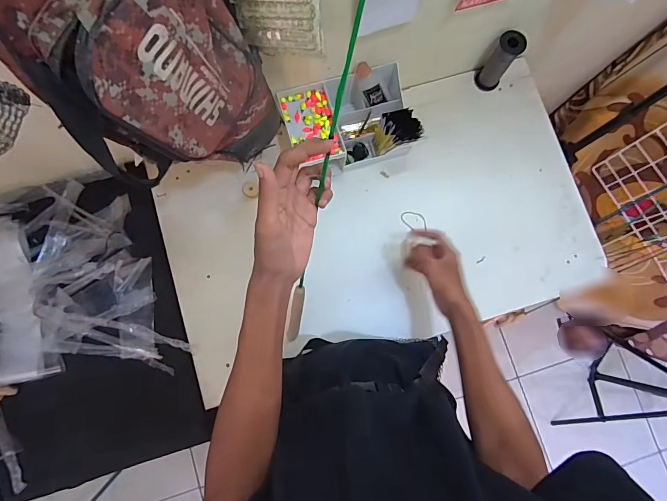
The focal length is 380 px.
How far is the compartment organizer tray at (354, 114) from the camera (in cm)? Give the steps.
Edges: (285, 132), (403, 100)
Physical size ≈ 23.4 cm
Size in pixels = √((403 − 285)² + (132 − 100)²) = 122 px
Depth = focal length × physical size / size in pixels = 380 × 23.4 / 122 = 72.9 cm
